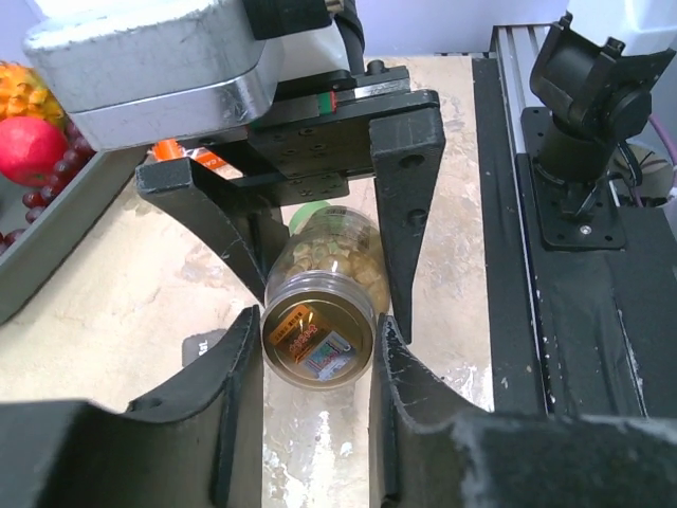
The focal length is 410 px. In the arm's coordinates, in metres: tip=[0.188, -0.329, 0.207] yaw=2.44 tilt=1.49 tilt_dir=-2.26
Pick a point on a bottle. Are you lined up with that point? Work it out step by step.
Bottle: pixel (328, 293)
Going straight down, the gripper lands at: (322, 325)
Offset right in the image: about 0.005 m
Offset up in the image: about 0.002 m
Image right, in the arm's axes = (cos(yaw), sin(yaw)) = (cos(2.44), sin(2.44)) = (-0.764, 0.645)
Image up, in the arm's axes = (-sin(yaw), cos(yaw)) = (-0.645, -0.764)
Move = offset right * image right + offset up * image up = 0.005 * (-0.764, 0.645) + 0.002 * (-0.645, -0.764) = (-0.005, 0.002) m
Goal = tip + move = (0.188, -0.329) + (-0.005, 0.002) = (0.183, -0.327) m
Length of the move = sqrt((-0.005)^2 + 0.002^2) = 0.005 m
Lined up (within 0.02 m)? 0.005 < 0.02, so yes
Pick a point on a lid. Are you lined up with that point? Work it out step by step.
Lid: pixel (318, 327)
Going straight down, the gripper lands at: (322, 325)
Offset right in the image: about 0.001 m
Offset up in the image: about -0.006 m
Image right, in the arm's axes = (cos(yaw), sin(yaw)) = (cos(2.44), sin(2.44)) = (-0.764, 0.645)
Image up, in the arm's axes = (-sin(yaw), cos(yaw)) = (-0.645, -0.764)
Move = offset right * image right + offset up * image up = 0.001 * (-0.764, 0.645) + (-0.006) * (-0.645, -0.764) = (0.003, 0.005) m
Goal = tip + move = (0.188, -0.329) + (0.003, 0.005) = (0.191, -0.324) m
Length of the move = sqrt(0.003^2 + 0.005^2) = 0.006 m
Lined up (within 0.02 m)? 0.006 < 0.02, so yes
